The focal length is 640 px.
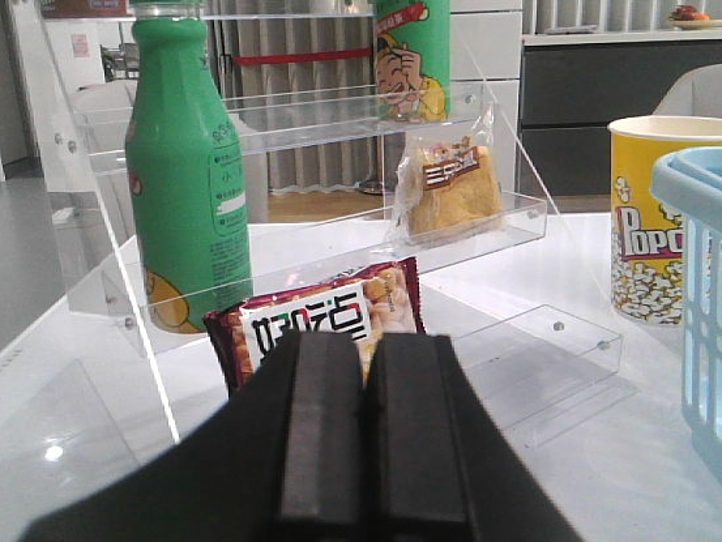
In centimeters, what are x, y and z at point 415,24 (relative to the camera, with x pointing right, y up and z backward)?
(4.4, 19.9, -50.5)

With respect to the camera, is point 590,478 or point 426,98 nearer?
point 590,478

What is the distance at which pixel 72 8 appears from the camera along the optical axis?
0.438 metres

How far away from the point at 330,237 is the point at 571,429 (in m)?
0.489

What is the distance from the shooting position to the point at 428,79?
0.526 metres

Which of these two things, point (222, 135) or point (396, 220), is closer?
point (222, 135)

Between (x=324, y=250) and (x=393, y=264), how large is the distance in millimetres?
423

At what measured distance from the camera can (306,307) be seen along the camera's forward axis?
37.2 centimetres

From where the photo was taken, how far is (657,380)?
0.509 meters

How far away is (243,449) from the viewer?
8.3cm

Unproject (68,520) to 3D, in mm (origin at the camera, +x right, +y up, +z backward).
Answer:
(-29, -25, -66)

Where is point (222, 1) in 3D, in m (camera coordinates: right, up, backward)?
(-0.107, 0.208, -0.488)

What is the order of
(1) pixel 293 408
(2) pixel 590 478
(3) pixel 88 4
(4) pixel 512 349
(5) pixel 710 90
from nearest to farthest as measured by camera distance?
(1) pixel 293 408
(2) pixel 590 478
(3) pixel 88 4
(4) pixel 512 349
(5) pixel 710 90

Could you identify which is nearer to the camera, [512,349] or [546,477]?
[546,477]

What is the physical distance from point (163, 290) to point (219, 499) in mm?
322

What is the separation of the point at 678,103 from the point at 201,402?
142.5 cm

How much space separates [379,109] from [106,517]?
0.480 m

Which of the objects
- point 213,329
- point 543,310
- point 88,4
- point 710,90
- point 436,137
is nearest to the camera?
point 213,329

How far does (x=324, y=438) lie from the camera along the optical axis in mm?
88

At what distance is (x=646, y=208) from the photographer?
557 mm

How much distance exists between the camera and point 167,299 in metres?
0.378

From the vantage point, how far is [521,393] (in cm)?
50.0

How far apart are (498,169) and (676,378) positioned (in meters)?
0.216
